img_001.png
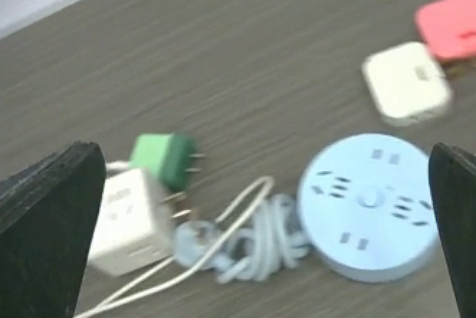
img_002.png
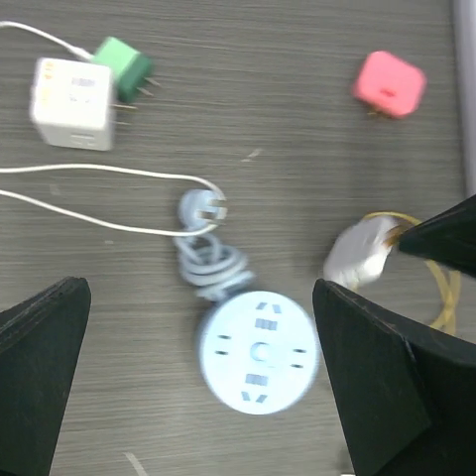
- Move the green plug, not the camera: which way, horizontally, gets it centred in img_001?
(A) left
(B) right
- B
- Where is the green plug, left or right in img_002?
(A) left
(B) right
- A
